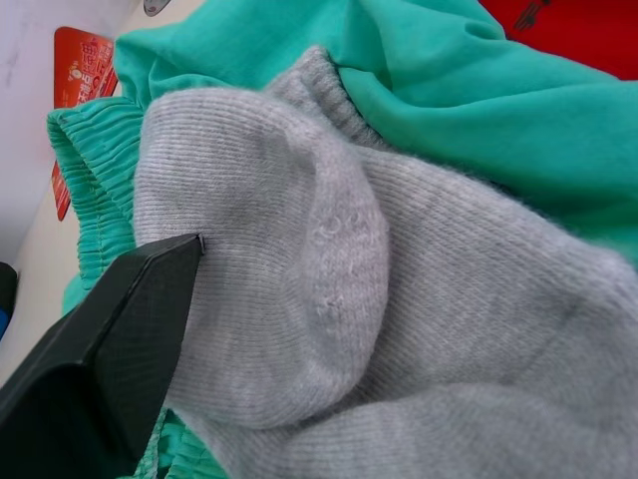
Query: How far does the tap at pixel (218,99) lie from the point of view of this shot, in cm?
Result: I don't see any tap in this image.
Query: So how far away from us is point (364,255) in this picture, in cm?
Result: Point (364,255) sits about 7 cm away.
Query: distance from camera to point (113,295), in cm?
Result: Around 7 cm.
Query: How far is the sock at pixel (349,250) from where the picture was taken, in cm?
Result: 7 cm.
